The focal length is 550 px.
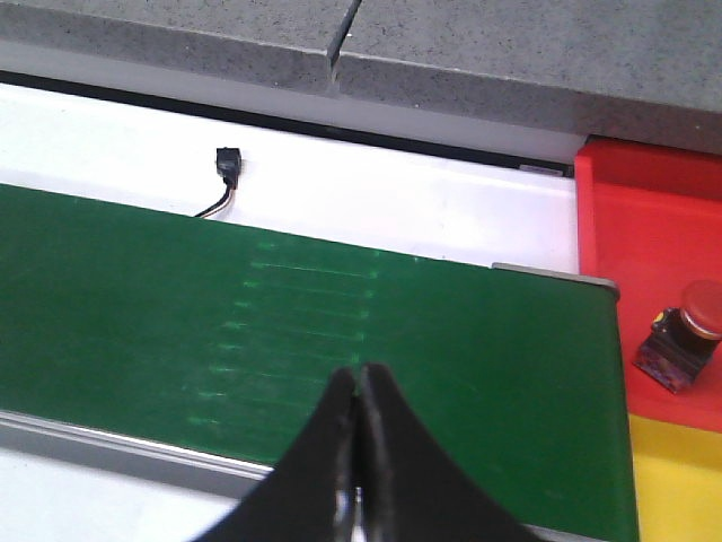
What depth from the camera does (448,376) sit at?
11.97 inches

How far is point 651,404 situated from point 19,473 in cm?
37.9

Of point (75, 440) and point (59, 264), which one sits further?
point (59, 264)

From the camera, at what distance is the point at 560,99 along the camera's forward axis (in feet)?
1.443

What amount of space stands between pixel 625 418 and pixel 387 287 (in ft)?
0.479

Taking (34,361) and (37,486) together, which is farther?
(37,486)

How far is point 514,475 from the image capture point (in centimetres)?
27.3

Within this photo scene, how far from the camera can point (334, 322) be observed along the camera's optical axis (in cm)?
32.3

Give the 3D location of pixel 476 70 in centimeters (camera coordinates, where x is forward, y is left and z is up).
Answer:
(44.2, -9.4, 14.9)

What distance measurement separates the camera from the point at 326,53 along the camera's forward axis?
0.452 metres

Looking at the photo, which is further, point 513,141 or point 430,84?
point 513,141

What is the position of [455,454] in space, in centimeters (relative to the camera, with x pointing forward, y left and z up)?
(27.8, -4.9, -9.8)

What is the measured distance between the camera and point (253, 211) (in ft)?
1.530

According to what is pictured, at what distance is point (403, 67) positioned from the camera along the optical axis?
1.470ft

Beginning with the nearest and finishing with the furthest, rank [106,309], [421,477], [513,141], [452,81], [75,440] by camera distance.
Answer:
[421,477], [75,440], [106,309], [452,81], [513,141]

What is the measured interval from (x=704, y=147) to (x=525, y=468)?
1.047ft

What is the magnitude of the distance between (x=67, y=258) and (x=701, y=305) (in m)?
0.382

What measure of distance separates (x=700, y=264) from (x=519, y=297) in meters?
0.206

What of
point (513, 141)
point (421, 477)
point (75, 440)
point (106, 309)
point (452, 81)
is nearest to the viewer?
point (421, 477)

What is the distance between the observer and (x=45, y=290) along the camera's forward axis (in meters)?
0.331

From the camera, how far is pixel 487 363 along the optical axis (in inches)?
12.20

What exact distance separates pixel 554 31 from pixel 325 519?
50.4 cm

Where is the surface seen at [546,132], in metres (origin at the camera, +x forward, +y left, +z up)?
(0.478, -0.162, 0.107)
